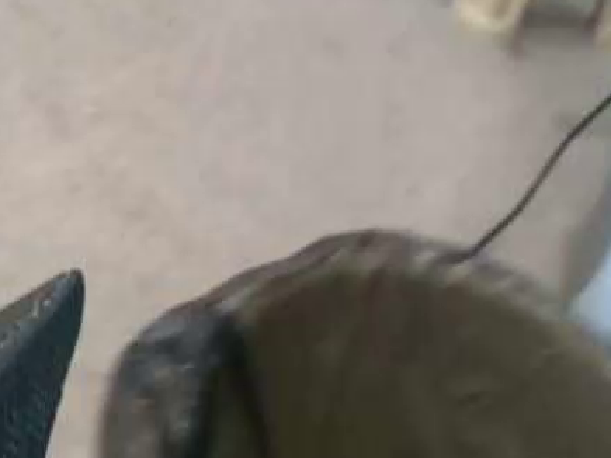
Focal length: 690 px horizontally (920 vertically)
Input: I'd like the distance from the camera to the surface at (87,90). A rough figure will do. Reply in plain English.
Output: 76 cm, roughly.
Input: How far is the surface at (268,453) to the surface at (23,110)? A rough figure will do. Reply in plain English.
Output: It comes to 51 cm.
Input: At what distance from the camera does the surface at (386,21) appear? A rough figure will do. Reply in plain English.
Output: The camera is 111 cm from the surface at (386,21).
Input: Checking: how far is the surface at (313,308) from my camera right now? A rough figure will do. Reply in plain English.
Output: Somewhere near 28 cm.
Input: Estimate the distance from the camera to the surface at (336,77). A rough figure will do. Reply in plain English.
Output: Roughly 95 cm from the viewpoint.
Input: How long would a straight line from the surface at (336,77) to the surface at (313,308) be? A rough figure will do. Reply in plain English.
Output: Somewhere around 69 cm.
Input: Length of the straight line joining the surface at (120,323) and the surface at (87,90)? A rough figure will do. Reply in plain English.
Output: That's roughly 27 cm.
